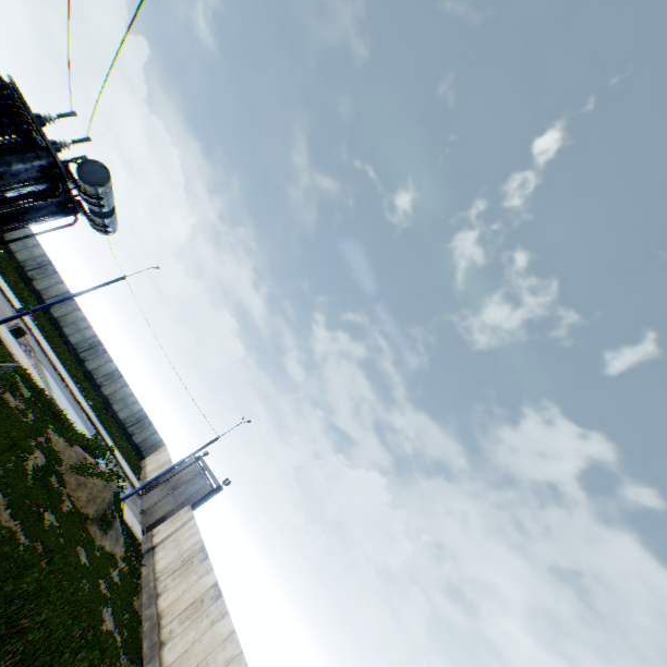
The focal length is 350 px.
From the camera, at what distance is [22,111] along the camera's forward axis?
9141 millimetres

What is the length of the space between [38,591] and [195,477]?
21625 millimetres

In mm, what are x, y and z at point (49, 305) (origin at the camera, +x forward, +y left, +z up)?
(22292, 18175, 1725)

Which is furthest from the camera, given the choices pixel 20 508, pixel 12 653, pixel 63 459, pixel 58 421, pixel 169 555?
pixel 169 555

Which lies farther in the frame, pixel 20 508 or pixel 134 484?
pixel 134 484

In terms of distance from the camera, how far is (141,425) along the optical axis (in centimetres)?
4560

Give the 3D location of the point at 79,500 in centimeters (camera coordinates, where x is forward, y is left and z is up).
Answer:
(1781, 1313, -861)

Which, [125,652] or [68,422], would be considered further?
[68,422]

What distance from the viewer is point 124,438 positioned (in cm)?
4184

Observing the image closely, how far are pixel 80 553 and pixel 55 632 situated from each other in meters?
5.38

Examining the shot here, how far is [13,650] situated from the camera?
8.50 m

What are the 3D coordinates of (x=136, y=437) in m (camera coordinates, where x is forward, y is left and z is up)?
(45.26, 25.81, -13.62)

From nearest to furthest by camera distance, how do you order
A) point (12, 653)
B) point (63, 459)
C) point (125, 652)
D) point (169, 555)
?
point (12, 653) < point (125, 652) < point (63, 459) < point (169, 555)

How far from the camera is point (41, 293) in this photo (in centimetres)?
4175

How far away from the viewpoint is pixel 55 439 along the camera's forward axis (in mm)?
18172

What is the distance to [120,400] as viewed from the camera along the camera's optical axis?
4472 cm

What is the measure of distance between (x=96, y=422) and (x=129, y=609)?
2175cm

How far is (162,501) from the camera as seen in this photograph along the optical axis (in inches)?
1182

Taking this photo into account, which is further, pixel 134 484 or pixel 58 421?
pixel 134 484

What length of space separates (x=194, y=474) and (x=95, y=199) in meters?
29.0

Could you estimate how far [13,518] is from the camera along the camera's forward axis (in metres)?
12.1

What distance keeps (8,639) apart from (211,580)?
10741 millimetres

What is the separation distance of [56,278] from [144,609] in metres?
40.3
